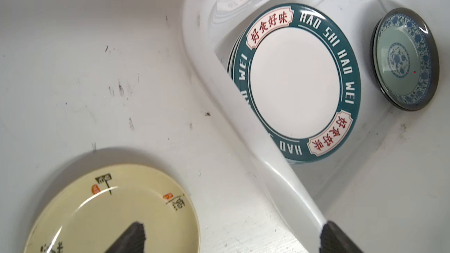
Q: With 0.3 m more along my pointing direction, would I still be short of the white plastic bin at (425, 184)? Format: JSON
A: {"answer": false}
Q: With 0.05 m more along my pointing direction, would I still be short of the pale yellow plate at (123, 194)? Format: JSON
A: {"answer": true}
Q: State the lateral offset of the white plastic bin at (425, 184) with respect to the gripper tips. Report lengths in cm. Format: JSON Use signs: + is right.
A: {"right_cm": 23.5}
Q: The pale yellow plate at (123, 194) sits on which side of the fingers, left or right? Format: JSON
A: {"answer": "left"}
